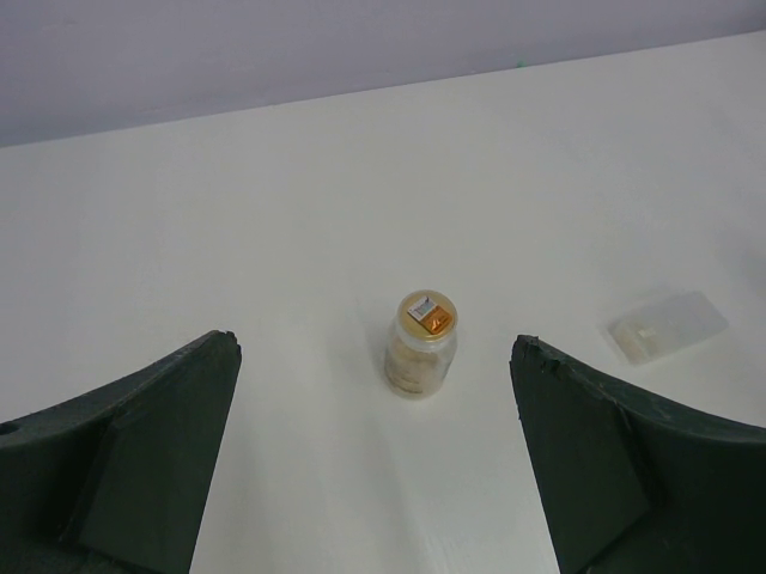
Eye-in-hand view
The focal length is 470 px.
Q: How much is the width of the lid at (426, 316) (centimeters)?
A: Around 3.7 centimeters, I'd say.
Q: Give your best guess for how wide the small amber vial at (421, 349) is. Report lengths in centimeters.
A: Something like 4.6 centimeters.
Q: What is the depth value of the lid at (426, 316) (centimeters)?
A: About 30.3 centimeters.
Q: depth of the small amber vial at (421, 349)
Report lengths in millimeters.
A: Looks like 306 millimeters.
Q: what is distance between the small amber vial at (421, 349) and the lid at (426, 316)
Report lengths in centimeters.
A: Best guess: 2.2 centimeters.
